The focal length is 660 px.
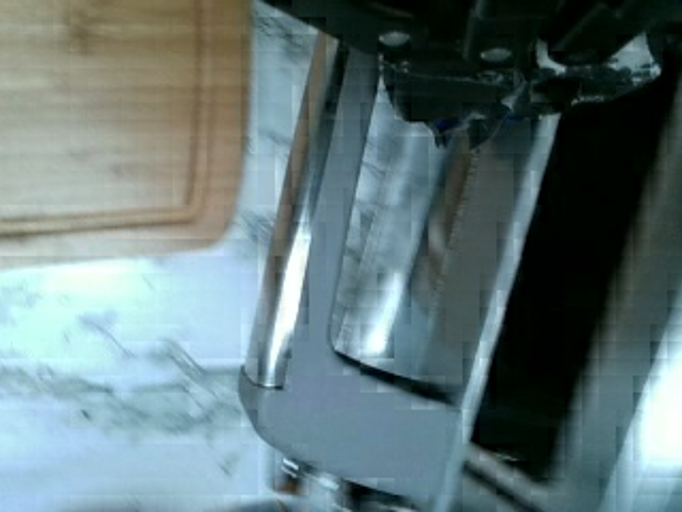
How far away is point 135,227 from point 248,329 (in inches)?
3.31

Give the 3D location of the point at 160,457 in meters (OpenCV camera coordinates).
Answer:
(-0.097, 0.109, 0.358)

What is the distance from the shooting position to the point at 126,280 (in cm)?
34.0

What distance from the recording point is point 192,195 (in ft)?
1.07

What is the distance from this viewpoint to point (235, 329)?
1.178ft

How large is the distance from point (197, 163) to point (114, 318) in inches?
3.64

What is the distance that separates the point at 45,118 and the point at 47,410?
14.7 centimetres

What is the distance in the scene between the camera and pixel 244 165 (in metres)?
0.34

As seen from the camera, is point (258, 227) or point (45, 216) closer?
point (45, 216)

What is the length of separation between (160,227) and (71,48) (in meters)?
0.09

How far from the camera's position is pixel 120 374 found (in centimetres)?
34.6

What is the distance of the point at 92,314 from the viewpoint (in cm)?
33.8

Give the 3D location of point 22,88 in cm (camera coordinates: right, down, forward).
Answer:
(-14.4, -7.6, 29.8)

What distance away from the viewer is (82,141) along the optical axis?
30.8cm

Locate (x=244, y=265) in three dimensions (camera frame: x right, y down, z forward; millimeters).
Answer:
(-52, 5, 354)

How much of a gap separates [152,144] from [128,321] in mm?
94

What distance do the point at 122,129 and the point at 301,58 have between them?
9.8cm

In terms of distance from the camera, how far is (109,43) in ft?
1.00

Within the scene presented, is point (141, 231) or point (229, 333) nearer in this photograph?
point (141, 231)

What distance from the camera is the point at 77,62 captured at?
0.995 feet
